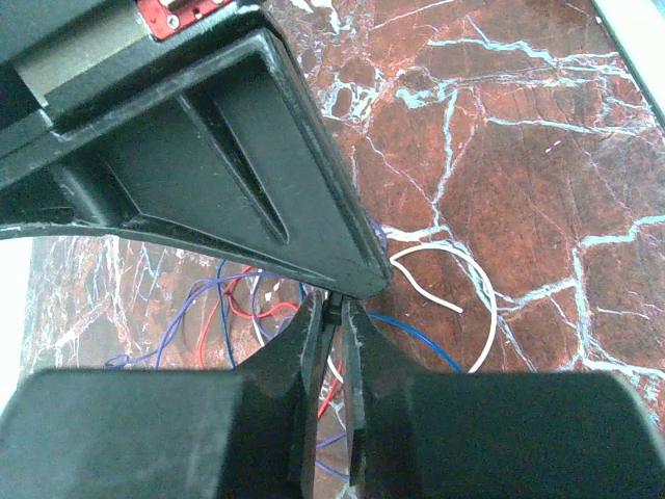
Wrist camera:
The distance separating the surface at x=96, y=363 and the surface at x=374, y=76 is roughly 37 cm.
The distance separating the surface at x=71, y=252 and the surface at x=590, y=270 is roughly 54 cm.
The distance separating the surface at x=179, y=133 and the surface at x=603, y=148 is roughly 16 cm.
Looking through the camera, the surface at x=124, y=83 is about 8 cm away.
